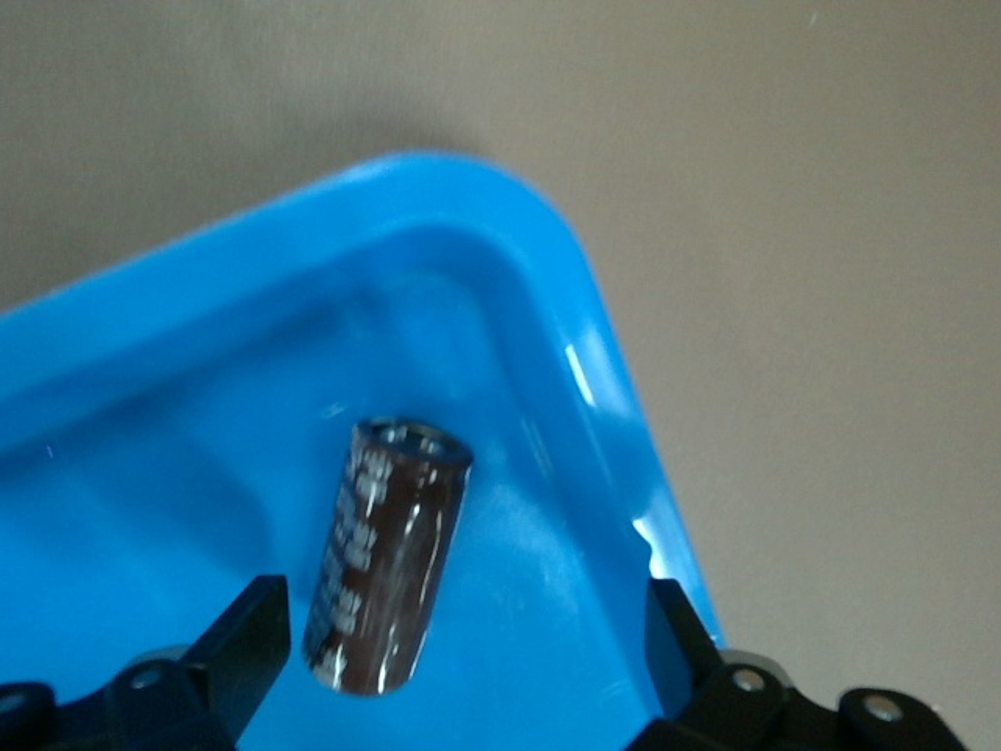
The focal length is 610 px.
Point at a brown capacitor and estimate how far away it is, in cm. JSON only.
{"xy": [409, 468], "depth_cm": 13.2}
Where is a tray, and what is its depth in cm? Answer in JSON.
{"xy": [185, 391], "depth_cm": 14.6}
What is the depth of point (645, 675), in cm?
18.3
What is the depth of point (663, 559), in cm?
14.7
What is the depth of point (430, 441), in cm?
14.6
